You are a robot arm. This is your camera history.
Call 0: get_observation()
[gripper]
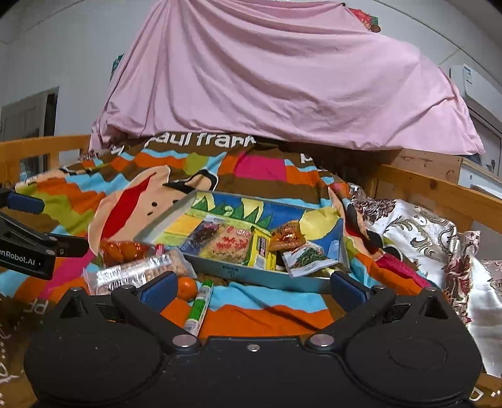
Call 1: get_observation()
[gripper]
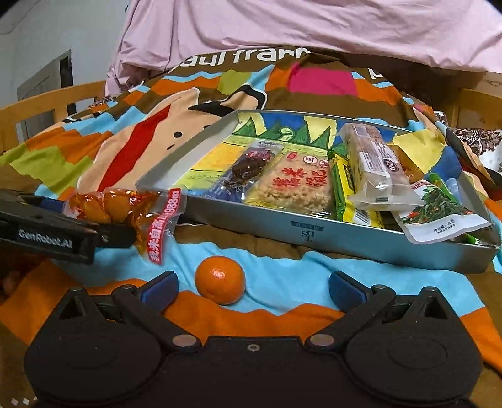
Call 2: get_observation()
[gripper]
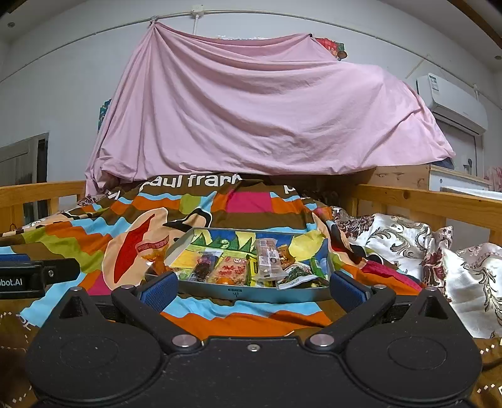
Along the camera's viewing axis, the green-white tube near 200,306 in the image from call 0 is ten inches out.
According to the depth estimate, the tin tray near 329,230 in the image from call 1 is six inches from the camera.
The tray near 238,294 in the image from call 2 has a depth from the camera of fifteen inches.
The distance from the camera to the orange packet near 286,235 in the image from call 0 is sixteen inches.
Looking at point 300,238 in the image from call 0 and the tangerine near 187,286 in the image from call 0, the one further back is point 300,238 in the image from call 0.
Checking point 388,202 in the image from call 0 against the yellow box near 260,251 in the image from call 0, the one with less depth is the yellow box near 260,251 in the image from call 0.
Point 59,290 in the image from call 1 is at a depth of five inches.
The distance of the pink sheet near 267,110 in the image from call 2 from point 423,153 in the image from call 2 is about twenty-four inches.
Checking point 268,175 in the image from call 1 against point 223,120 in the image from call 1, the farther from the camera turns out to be point 223,120 in the image from call 1.
